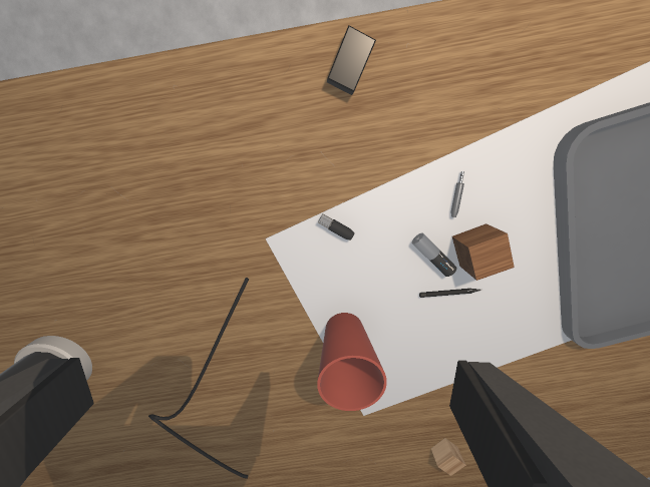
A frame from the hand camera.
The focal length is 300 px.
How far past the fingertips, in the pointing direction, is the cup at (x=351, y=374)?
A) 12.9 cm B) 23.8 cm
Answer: B) 23.8 cm
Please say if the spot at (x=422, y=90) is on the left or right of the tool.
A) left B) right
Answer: B) right
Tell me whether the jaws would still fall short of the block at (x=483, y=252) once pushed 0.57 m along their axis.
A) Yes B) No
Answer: B) No
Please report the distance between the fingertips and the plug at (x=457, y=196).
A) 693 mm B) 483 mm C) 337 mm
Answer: C) 337 mm
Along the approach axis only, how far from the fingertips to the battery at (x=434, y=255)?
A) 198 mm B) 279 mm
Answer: B) 279 mm
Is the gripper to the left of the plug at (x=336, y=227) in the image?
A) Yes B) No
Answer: A) Yes
